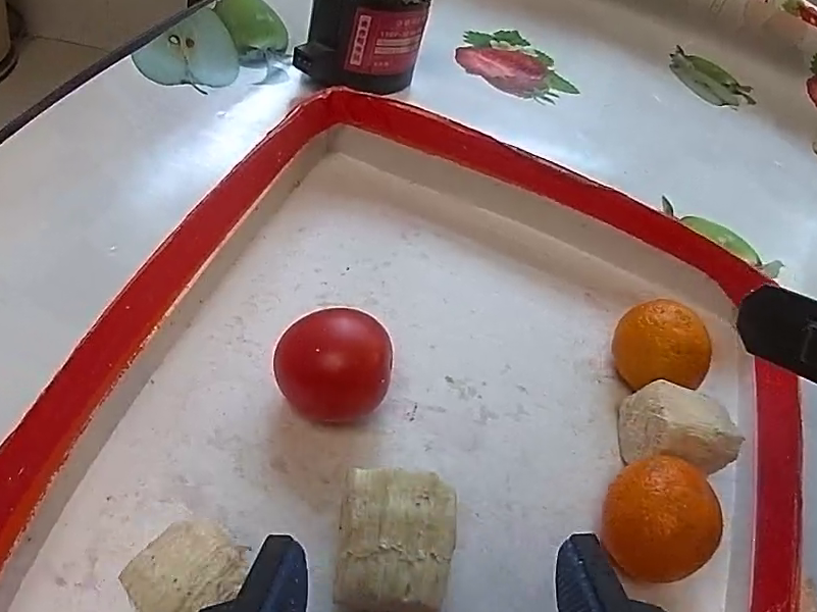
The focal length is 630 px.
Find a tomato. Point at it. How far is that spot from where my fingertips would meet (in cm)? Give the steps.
Where the fingertips would meet: pixel (427, 550), depth ≈ 13.1 cm
Tomato: pixel (332, 365), depth ≈ 16.3 cm
Ahead = object depth - fingertip depth = 16.3 - 13.1 = 3.2 cm
Right of the fingertips ≈ -2.5 cm
Down from the fingertips ≈ -4.0 cm
Total distance = √(ahead² + right² + down²) = √(3.2² + (-2.5)² + (-4.0)²) = 5.7 cm
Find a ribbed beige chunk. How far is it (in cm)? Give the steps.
Pixel: (394, 557)
Edge pixels: (337, 537), (454, 547)
Span in the image = √((454 - 337)² + (547 - 537)²) = 117 px
Physical span ≈ 2.7 cm
Distance from the camera = focal length × physical span / span in the image = 630 × 2.7 / 117 = 14.5 cm
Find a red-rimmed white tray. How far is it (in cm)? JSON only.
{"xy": [137, 333], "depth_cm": 16.3}
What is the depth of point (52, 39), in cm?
152.6
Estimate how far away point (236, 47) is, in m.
0.268
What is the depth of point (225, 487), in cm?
16.3
